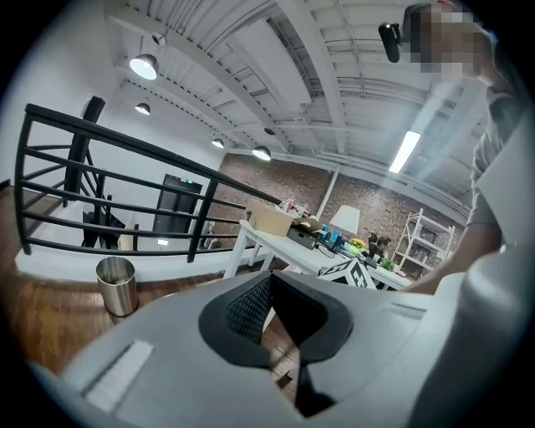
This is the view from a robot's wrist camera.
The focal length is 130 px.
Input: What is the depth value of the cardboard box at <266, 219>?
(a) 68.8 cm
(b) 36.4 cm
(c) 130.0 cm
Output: a
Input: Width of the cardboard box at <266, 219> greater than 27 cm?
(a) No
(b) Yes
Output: a
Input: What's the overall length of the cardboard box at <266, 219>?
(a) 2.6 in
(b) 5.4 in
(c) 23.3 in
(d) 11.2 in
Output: d
